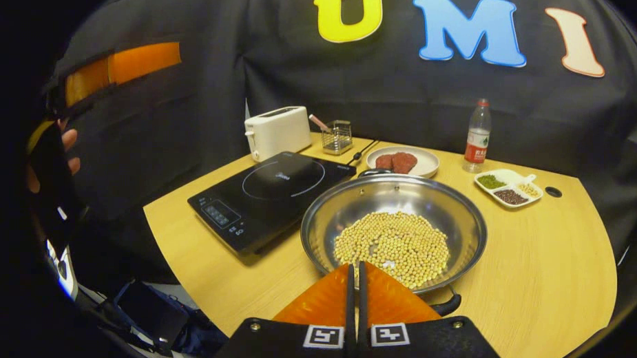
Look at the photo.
Hey, which is nearer the camera, the surface at (337,299) or the surface at (166,184)? Reply in plain English.
The surface at (337,299) and the surface at (166,184) differ in depth, and the closer of them is the surface at (337,299).
What's the distance from my viewpoint to the surface at (451,188) (meters)? Reply in plain English.
Judging by eye, the surface at (451,188) is 0.318 metres from the camera.
Say which is more distant from the camera: the surface at (416,64) or the surface at (501,98). Reply in plain English.
Of the surface at (416,64) and the surface at (501,98), the camera is farther from the surface at (416,64).
ok so the surface at (227,188) and the surface at (435,140), which one is further away from the camera in this shot
Reply in plain English.
From the camera's viewpoint, the farther of the surface at (227,188) and the surface at (435,140) is the surface at (435,140).
Say how far the surface at (166,184) is from the surface at (435,140). (in meters) Reply in plain English.
The real-world distance between the surface at (166,184) and the surface at (435,140) is approximately 1.359 metres.
Taking depth into account, what's the distance between the surface at (227,188) and the surface at (416,64) (meters)? Reply in plain English.
The surface at (416,64) lies at a distance from the surface at (227,188) of about 0.715 metres.
I want to know how far the surface at (337,299) is from the surface at (501,98). (in meters) Reply in plain English.
Going straight from the surface at (337,299) to the surface at (501,98) covers 0.745 metres.
